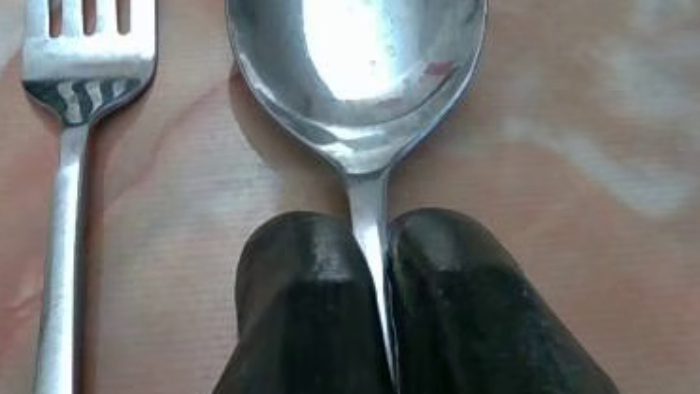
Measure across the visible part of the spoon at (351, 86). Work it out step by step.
Actual span ≈ 3.7 cm
Endpoints: (235, 55), (446, 113)
Apparent span = sqrt((446 - 235)^2 + (113 - 55)^2) = 219 px
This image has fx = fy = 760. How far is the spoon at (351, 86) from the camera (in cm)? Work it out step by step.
Depth = focal length * actual span / apparent span = 760 * 3.7 / 219 = 12.8 cm
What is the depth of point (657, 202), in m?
0.121
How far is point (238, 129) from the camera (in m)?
0.125
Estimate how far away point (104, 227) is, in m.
0.118
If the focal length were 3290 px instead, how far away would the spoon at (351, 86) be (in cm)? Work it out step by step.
Depth = focal length * actual span / apparent span = 3290 * 3.7 / 219 = 55.6 cm
